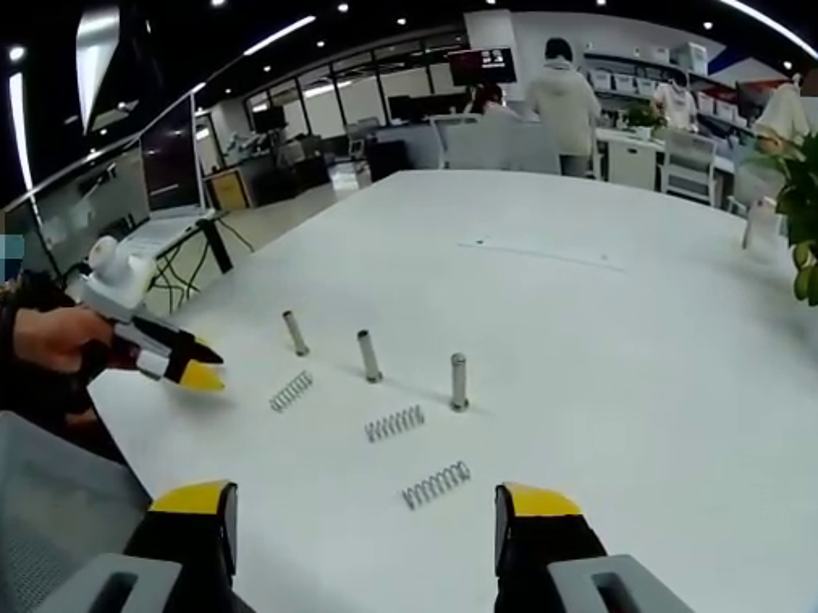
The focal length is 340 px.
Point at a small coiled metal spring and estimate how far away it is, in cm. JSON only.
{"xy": [290, 393], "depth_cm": 35.7}
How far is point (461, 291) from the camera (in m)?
0.439
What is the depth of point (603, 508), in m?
0.180
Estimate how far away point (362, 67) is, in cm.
450.2
